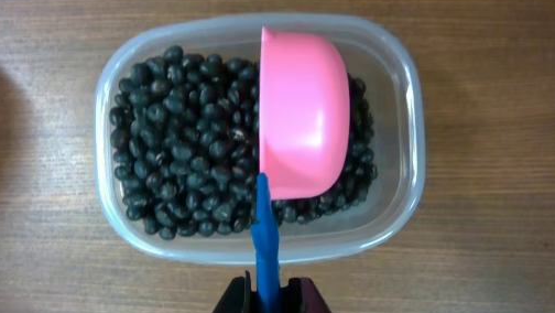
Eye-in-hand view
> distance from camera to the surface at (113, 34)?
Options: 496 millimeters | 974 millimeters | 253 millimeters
253 millimeters
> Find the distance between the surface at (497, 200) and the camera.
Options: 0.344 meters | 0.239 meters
0.239 meters
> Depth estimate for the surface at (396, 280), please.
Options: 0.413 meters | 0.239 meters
0.239 meters
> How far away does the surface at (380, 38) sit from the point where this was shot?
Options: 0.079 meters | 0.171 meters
0.171 meters
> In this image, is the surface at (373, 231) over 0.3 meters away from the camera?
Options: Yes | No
No
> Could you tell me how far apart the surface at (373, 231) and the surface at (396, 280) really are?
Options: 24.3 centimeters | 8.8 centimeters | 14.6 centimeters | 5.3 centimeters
8.8 centimeters
